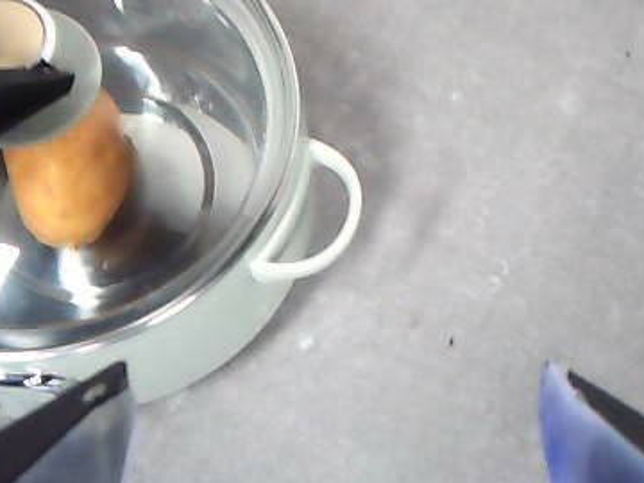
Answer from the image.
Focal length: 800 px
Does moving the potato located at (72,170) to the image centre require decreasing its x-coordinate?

no

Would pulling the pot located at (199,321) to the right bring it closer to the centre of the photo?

yes

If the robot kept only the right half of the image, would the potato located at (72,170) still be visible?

no

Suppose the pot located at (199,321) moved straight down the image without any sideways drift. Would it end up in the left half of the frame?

yes

